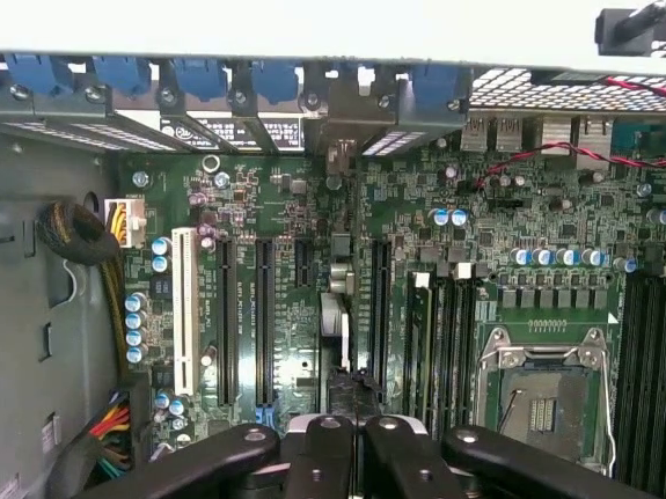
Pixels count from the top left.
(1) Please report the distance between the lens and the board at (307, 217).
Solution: About 24.2 cm
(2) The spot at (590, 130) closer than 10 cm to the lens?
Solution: No
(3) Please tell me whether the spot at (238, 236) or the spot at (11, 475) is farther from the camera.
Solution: The spot at (238, 236)
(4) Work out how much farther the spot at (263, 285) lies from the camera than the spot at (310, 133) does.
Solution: About 7.7 cm
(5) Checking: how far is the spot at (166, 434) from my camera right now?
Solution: About 24.8 cm
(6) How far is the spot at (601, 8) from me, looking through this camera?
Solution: About 9.0 cm
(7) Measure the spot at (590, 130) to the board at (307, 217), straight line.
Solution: About 14.3 cm
